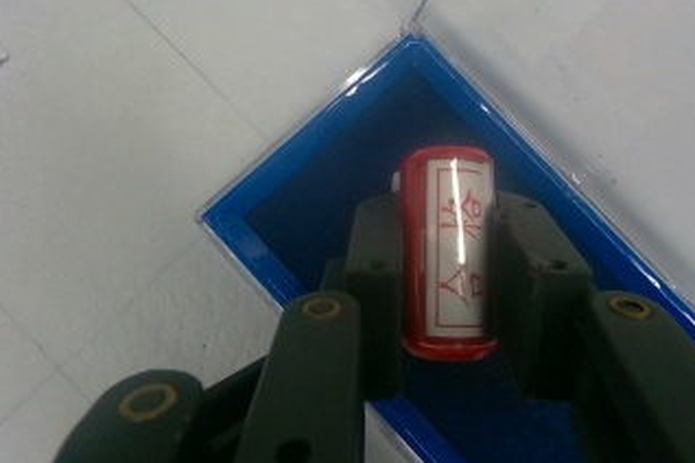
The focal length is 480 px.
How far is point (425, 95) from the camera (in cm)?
14.1
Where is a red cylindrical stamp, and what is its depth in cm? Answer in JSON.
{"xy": [446, 171], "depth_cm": 9.7}
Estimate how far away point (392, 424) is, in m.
0.127
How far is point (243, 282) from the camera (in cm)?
14.6
